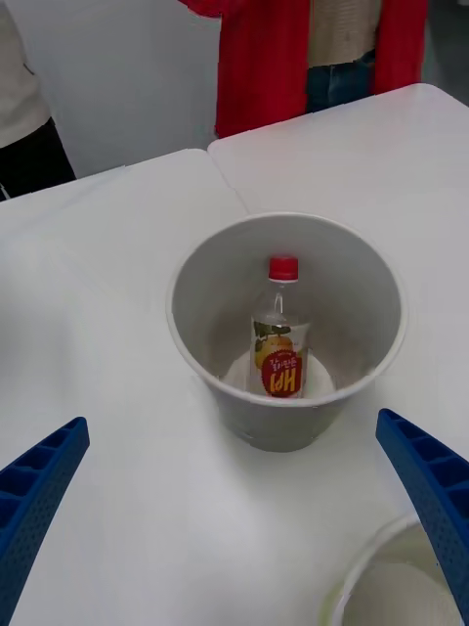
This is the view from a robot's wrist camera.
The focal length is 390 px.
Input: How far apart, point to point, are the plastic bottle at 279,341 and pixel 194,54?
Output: They're about 1329 millimetres apart.
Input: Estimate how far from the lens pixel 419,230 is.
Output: Looks like 664 millimetres.
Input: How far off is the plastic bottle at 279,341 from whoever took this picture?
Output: Roughly 417 millimetres.
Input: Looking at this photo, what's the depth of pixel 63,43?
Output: The depth is 1215 millimetres.
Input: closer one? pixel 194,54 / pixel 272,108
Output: Pixel 272,108 is closer.
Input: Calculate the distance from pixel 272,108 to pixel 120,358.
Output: Around 701 millimetres.
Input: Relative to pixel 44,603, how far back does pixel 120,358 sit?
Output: Pixel 120,358 is 172 millimetres farther back.
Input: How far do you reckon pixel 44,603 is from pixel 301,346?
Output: Estimated: 378 millimetres.
